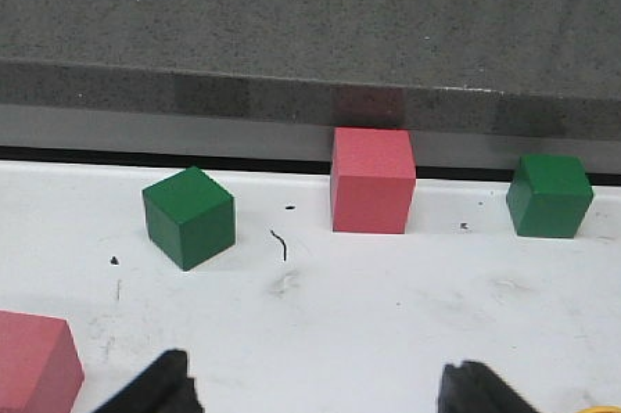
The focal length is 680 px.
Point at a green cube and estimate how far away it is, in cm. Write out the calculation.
Pixel: (189, 209)
Edge pixels: (170, 176), (211, 256)
Apparent size = √((211 − 170)² + (256 − 176)²) = 90 px
True size ≈ 6.6 cm
Distance from the camera = focal length × true size / apparent size = 680 × 6.6 / 90 = 49.9 cm
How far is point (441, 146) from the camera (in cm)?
58.2
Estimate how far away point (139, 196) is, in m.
0.56
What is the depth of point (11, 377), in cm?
36.2
